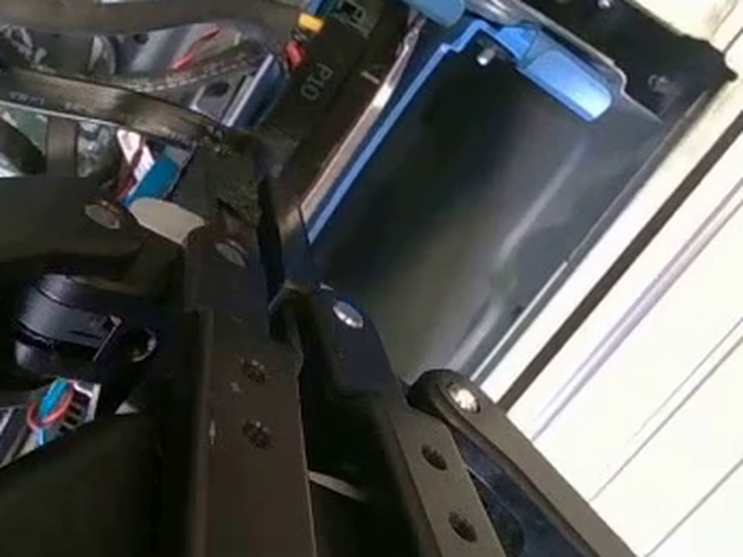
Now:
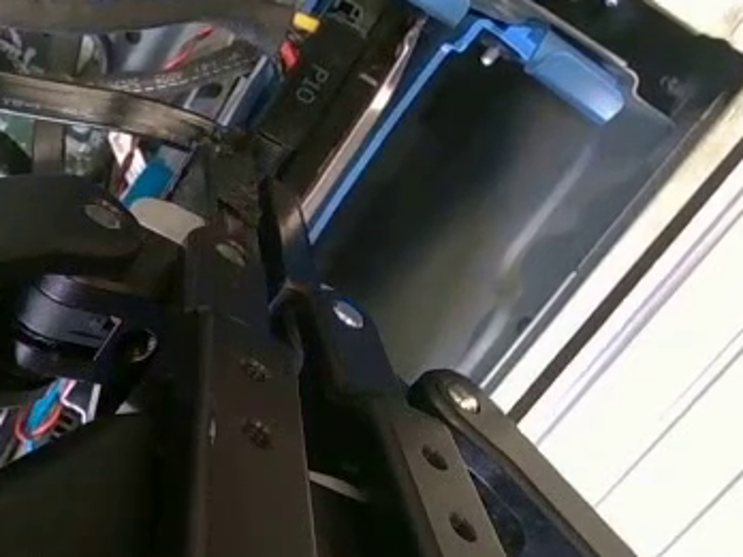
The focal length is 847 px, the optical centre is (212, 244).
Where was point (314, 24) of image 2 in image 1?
[319, 24]
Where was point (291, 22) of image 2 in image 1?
[296, 22]
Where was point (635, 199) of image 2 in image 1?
[623, 192]
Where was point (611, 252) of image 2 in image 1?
[600, 243]
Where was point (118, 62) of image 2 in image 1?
[126, 62]
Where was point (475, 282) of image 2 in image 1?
[472, 274]
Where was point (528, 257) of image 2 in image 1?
[522, 249]
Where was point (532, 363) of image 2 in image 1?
[525, 349]
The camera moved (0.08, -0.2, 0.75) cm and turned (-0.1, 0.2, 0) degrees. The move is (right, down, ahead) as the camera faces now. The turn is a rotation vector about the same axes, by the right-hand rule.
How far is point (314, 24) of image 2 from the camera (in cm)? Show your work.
In image 1: (319, 24)
Lens distortion: small
With the camera's turn undone = (319, 24) rotated by (0.1, -0.2, 0) degrees = (316, 23)
Disparity in x = 316 − 314 = 2 px, too small to triangulate
Depth ≈ 14.4 cm
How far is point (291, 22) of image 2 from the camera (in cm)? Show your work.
In image 1: (296, 22)
Lens distortion: small
With the camera's turn undone = (296, 22) rotated by (0.1, -0.2, 0) degrees = (293, 20)
Disparity in x = 293 − 291 = 2 px, too small to triangulate
Depth ≈ 14.5 cm
